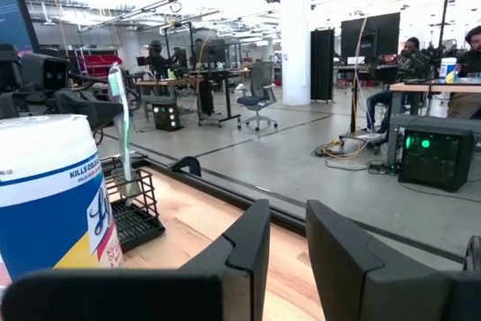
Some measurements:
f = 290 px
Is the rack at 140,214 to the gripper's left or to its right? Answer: left
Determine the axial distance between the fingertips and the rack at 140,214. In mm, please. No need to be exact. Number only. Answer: 323
